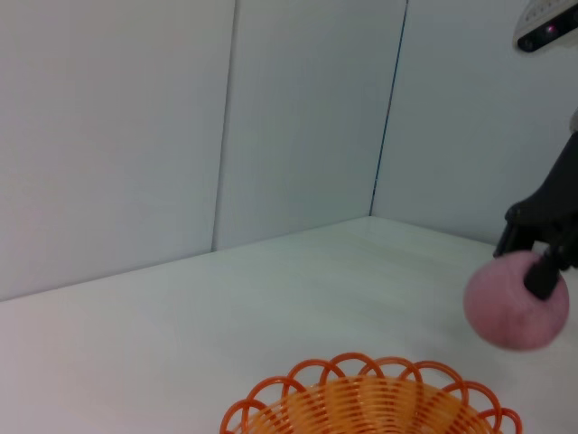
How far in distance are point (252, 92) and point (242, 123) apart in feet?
0.11

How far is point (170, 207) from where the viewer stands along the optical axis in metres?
0.55

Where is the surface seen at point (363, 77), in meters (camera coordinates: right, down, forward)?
(0.109, -0.194, 0.750)

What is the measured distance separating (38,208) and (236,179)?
0.732ft

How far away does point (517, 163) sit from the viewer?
2.468 ft

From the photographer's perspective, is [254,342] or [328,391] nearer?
[328,391]

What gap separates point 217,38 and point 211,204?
0.563 ft

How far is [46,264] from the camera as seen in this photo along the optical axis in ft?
1.54

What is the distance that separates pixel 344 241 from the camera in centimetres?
72.7

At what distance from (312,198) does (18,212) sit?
394 millimetres

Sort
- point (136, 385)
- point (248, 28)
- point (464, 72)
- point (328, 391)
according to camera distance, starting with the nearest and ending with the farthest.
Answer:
point (328, 391) → point (136, 385) → point (248, 28) → point (464, 72)

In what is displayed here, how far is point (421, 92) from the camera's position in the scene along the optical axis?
0.81 meters

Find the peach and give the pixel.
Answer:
[516, 299]

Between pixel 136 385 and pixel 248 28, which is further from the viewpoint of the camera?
pixel 248 28

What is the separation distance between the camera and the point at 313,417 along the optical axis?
0.30 m

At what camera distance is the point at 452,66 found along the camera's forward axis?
77.5 cm

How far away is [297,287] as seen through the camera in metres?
0.55

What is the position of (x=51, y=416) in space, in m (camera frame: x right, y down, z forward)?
(-0.130, 0.111, 0.313)
